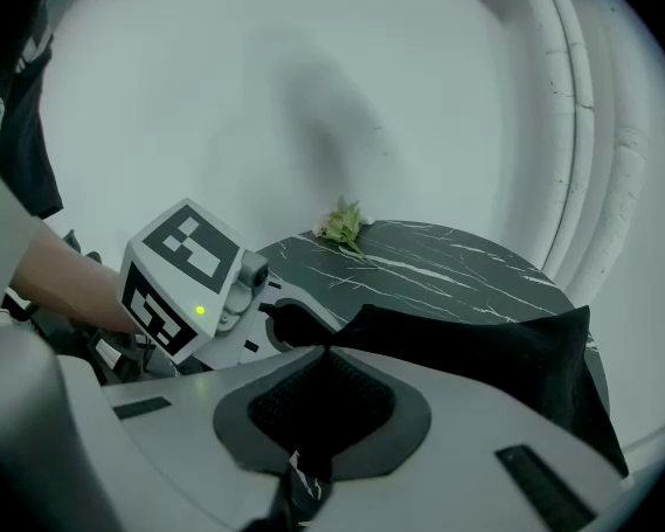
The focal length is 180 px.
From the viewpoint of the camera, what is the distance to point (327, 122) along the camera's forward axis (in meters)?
0.420

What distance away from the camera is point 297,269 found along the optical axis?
1.324ft

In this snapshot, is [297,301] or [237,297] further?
[297,301]

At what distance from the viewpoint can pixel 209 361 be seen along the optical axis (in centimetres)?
8.6

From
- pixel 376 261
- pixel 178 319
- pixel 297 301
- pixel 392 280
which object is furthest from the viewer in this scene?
pixel 376 261

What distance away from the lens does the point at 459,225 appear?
1.973 ft

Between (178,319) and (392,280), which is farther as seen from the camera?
(392,280)

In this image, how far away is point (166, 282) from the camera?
66 mm

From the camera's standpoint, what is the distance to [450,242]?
0.389 m

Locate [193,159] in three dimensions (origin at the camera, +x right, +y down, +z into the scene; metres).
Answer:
(-0.436, -0.335, 0.416)

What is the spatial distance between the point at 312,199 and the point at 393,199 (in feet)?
0.865

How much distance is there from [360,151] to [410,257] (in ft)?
1.149

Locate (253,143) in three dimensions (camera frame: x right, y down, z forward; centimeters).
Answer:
(-23.1, -35.8, 42.6)

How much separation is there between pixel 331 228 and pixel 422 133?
1.374 feet

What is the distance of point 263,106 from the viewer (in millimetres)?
375

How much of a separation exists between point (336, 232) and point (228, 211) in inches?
14.25

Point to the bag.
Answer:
(482, 343)

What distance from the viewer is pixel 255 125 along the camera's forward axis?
1.312 ft
